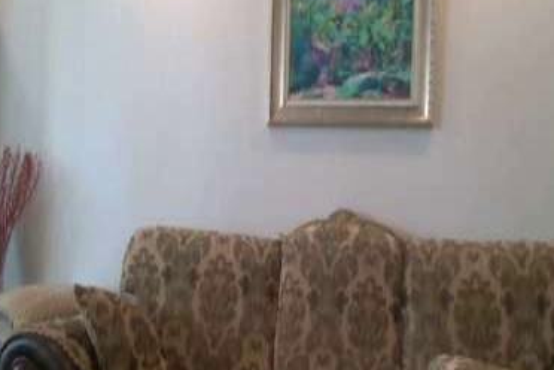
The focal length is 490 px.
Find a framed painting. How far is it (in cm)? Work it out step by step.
Location: (355, 8)
Edges: (272, 34), (432, 36)
Apparent size = sqrt((432 - 272)**2 + (36 - 34)**2) = 160 px
True size ~ 76.5 cm
Depth = focal length * true size / apparent size = 490 * 76.5 / 160 = 234.3 cm
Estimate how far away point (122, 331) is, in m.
1.76
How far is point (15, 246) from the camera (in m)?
2.66
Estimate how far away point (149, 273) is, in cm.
217.8
